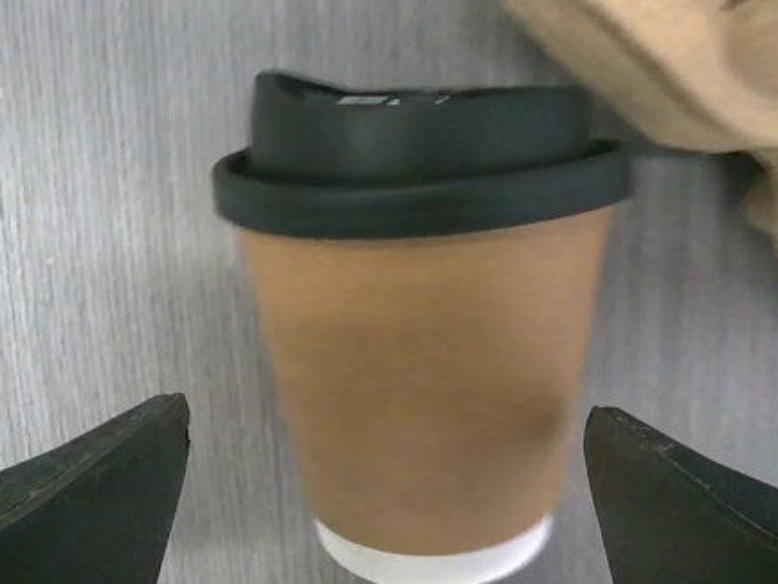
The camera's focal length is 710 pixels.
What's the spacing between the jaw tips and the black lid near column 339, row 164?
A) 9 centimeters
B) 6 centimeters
B
